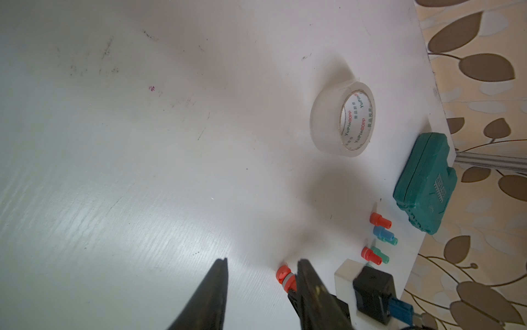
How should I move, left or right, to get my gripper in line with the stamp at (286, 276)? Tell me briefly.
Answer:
right
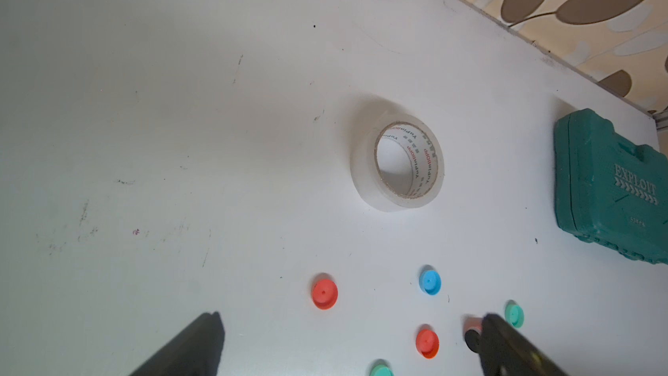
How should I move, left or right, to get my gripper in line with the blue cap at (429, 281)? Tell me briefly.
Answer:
right
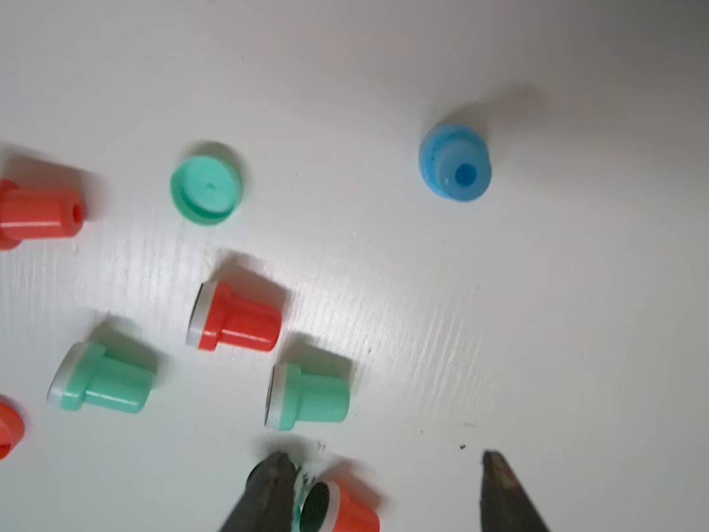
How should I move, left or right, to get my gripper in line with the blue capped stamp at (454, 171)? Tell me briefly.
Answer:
right
